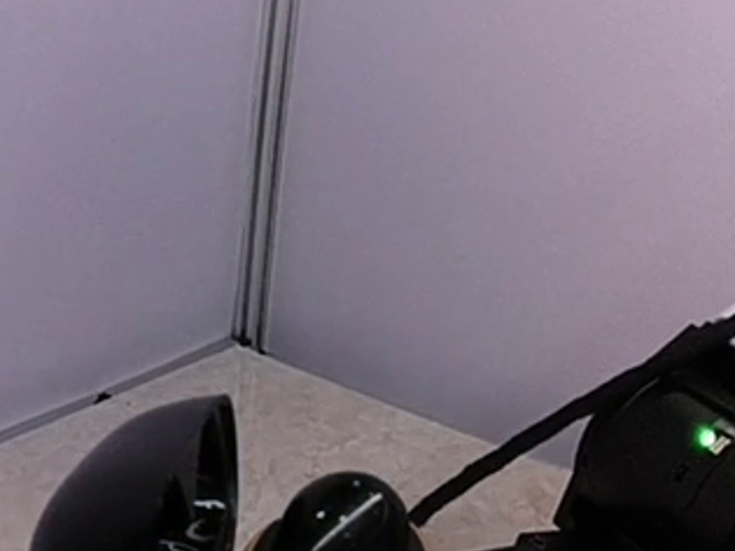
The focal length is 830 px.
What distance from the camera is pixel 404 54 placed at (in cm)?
87.2

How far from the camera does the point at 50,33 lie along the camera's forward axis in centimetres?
67.1

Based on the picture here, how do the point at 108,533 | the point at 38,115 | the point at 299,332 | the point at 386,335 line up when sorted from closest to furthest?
the point at 108,533 → the point at 38,115 → the point at 386,335 → the point at 299,332

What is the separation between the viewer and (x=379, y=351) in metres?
0.967

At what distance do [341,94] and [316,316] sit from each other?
0.269 metres

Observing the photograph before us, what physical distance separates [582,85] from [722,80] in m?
0.140

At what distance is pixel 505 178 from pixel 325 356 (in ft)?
1.057

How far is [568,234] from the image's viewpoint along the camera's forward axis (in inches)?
32.35

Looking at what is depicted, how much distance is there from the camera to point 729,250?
741 millimetres

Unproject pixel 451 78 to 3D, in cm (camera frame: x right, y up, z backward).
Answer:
(8.9, 20.8, -85.3)

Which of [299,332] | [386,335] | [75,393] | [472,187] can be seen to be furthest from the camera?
[299,332]

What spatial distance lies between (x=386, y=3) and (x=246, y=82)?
18.6 centimetres

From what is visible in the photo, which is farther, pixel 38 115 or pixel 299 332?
pixel 299 332

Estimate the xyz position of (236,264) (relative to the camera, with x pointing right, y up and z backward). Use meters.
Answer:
(-0.160, 0.013, -1.002)

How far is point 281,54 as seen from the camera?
36.98 inches

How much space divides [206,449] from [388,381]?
879 millimetres

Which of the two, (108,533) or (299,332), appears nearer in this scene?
(108,533)

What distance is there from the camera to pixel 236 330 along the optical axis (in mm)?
1034

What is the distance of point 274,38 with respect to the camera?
36.66 inches

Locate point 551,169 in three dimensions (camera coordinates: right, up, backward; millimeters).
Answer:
(187, 107, -818)

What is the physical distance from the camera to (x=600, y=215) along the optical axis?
2.628ft

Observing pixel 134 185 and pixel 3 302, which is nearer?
pixel 3 302

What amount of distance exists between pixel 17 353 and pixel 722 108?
70.2 centimetres
